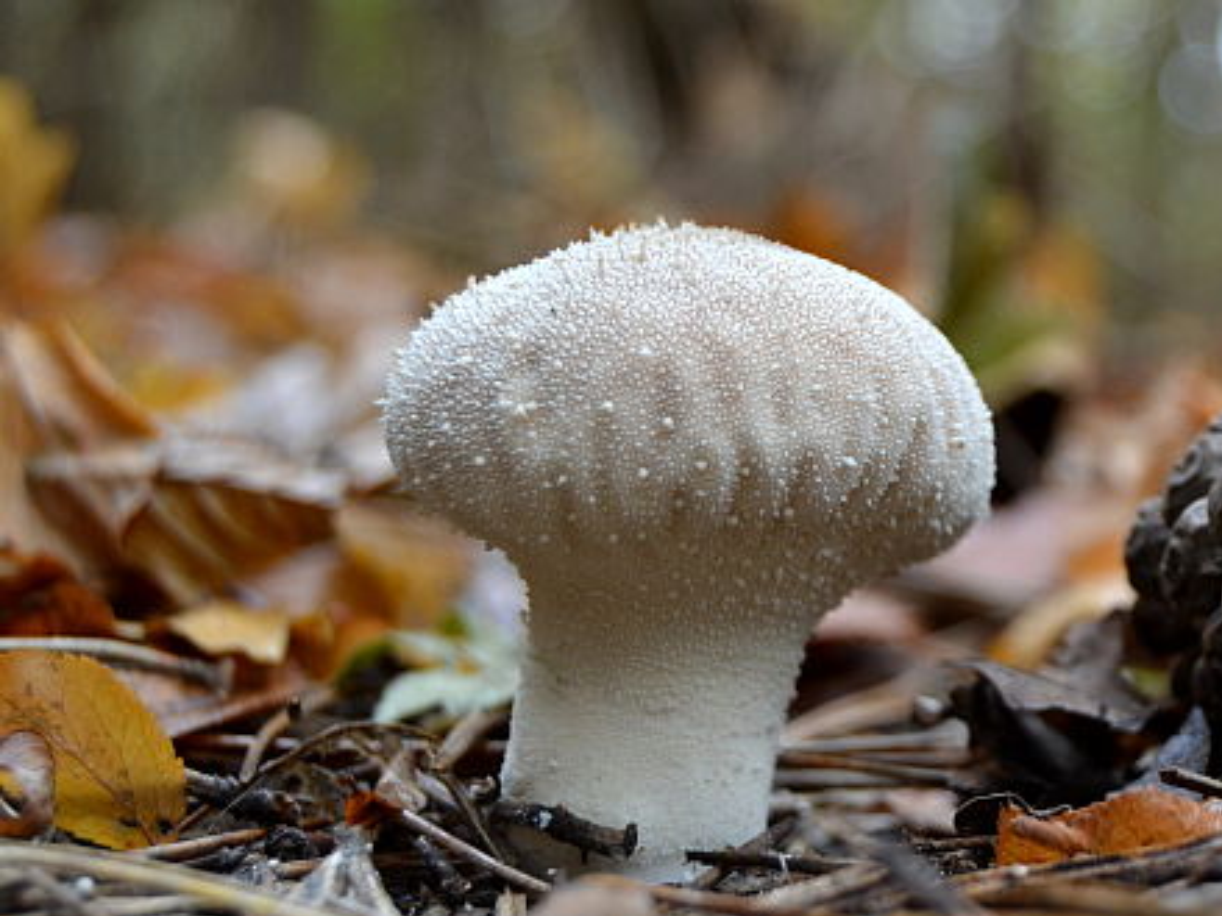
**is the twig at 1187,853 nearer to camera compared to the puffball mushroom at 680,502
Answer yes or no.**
Yes

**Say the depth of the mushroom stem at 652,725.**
22cm

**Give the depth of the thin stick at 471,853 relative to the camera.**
20cm

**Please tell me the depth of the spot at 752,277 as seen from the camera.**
20cm

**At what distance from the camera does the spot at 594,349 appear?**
20cm

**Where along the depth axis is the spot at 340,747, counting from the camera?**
23cm

